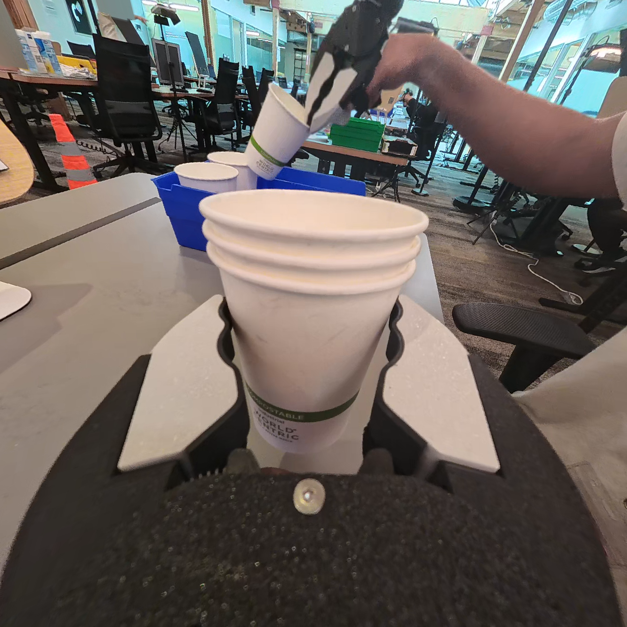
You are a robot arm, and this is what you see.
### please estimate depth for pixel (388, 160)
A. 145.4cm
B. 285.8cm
A. 145.4cm

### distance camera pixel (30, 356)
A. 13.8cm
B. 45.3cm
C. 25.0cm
C. 25.0cm

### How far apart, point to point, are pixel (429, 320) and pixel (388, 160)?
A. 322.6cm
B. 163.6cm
B. 163.6cm

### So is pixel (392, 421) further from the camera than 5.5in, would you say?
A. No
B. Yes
A. No

